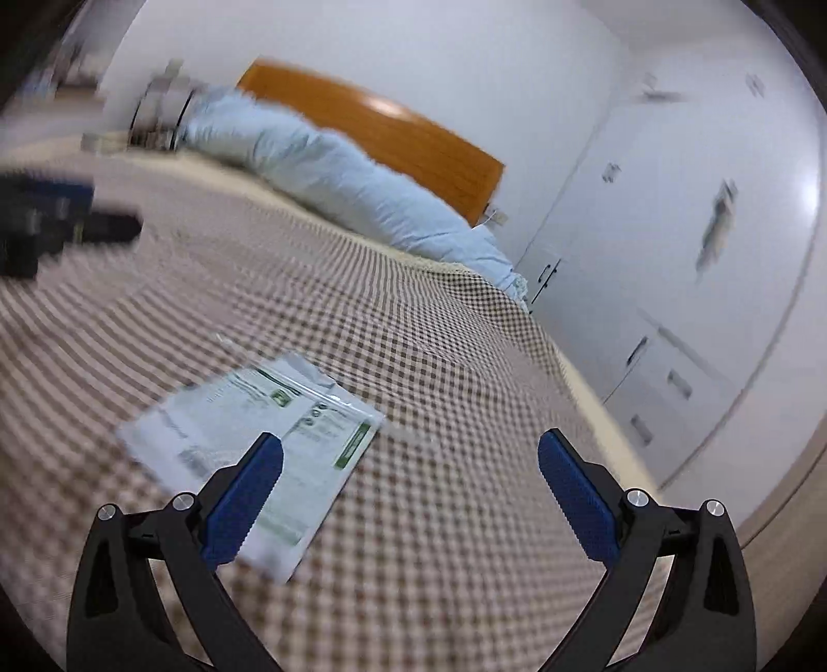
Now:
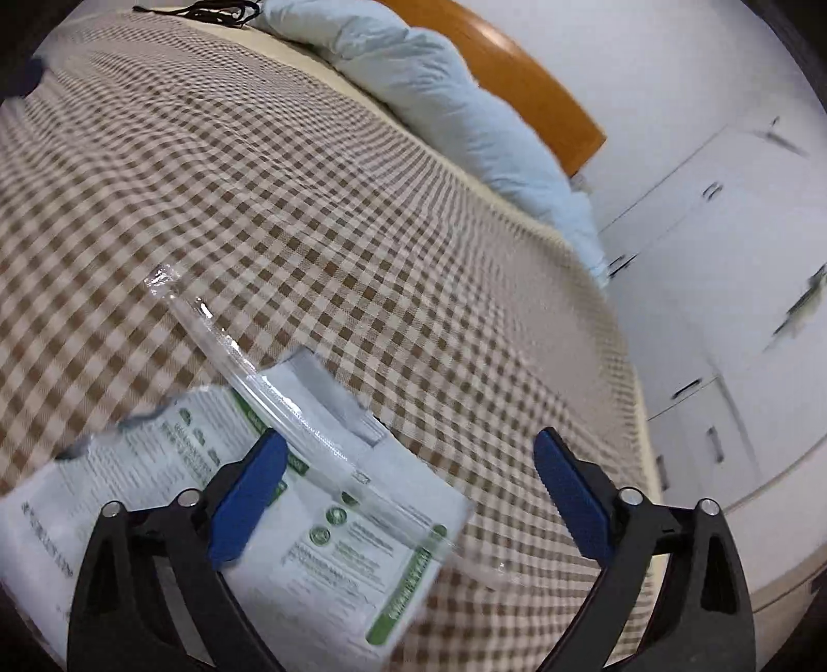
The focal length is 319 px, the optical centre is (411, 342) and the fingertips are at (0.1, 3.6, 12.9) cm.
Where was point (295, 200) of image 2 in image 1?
[265, 291]
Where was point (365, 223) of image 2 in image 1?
[306, 295]
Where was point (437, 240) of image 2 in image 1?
[356, 296]
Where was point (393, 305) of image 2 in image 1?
[339, 335]
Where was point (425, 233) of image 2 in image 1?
[346, 293]
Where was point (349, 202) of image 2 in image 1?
[295, 285]
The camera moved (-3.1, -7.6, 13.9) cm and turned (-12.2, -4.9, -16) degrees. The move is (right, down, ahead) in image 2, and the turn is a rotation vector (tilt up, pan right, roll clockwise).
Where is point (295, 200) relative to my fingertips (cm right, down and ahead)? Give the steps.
Match in image 1: (265, 291)
Lens distortion: too large to triangulate
Depth by eye ≈ 17.1 cm
Right of the camera ≈ -7.0 cm
Down from the camera ≈ -8.6 cm
From the fingertips = (right, down, depth) - fingertips = (-7.0, -8.6, 17.1) - (0.1, 3.6, 12.9) = (-7.1, -12.2, 4.2) cm
Between the fingers? no
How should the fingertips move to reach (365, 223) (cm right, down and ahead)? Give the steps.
Match in image 1: (306, 295)
Lens distortion: small
Corrected for the turn = (306, 295) rotated by (12.2, 4.9, 16) degrees = (357, 200)
Parallax in y = 200 - 223 = -23 px
Pixels from centre = 200 - 342 = -142 px
Depth = (focal length * move down - pixels from centre * move ahead) / parallax = (319 * (-7.6) - (-142) * 13.9) / (-23) = (-2424.4 - (-1973.8)) / (-23) = -450.6 / (-23) = 19.6 cm
Right of the camera ≈ -3.0 cm
Down from the camera ≈ -7.7 cm
From the fingertips = (right, down, depth) - fingertips = (-3.0, -7.7, 19.6) - (0.1, 3.6, 12.9) = (-3.1, -11.3, 6.7) cm
Between the fingers? no
